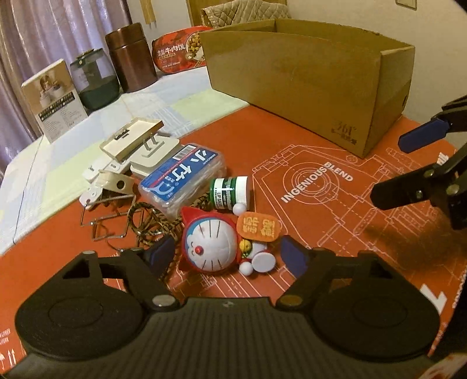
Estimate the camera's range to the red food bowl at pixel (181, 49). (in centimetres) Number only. 53.3
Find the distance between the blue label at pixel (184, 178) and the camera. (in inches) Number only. 8.1
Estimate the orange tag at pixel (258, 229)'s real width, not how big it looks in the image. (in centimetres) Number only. 2.0
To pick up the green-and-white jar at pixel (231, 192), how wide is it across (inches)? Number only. 1.4
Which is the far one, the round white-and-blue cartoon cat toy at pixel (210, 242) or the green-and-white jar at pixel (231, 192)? green-and-white jar
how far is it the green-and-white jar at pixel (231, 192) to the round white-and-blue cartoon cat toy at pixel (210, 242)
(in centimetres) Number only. 5.8
